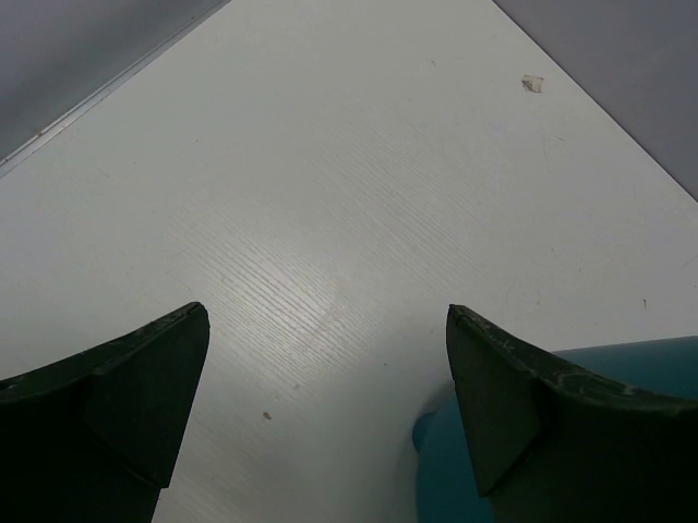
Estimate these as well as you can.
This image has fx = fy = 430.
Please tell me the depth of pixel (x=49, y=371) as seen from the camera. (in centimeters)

around 8.7 centimeters

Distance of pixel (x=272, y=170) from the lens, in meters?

around 0.354 meters

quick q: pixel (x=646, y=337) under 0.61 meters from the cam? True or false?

true

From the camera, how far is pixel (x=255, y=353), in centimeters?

around 31.8 centimeters

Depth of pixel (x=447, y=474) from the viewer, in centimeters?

around 27.0 centimeters

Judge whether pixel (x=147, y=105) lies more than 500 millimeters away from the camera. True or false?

false

